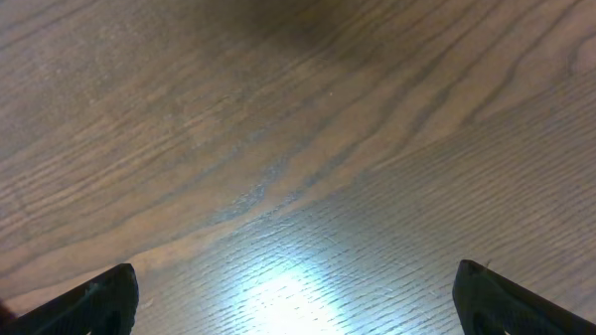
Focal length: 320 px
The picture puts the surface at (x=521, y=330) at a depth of 6.7cm.
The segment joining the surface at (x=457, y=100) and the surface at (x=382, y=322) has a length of 16.5cm.
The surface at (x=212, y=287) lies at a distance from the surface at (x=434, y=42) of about 23.2cm.
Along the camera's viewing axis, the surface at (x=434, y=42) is 21.3cm out.
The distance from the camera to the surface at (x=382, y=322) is 23.4cm.
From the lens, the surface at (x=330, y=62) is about 21.7cm away.
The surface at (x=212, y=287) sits 23.7cm from the camera.
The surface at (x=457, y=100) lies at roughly 21.6cm from the camera.
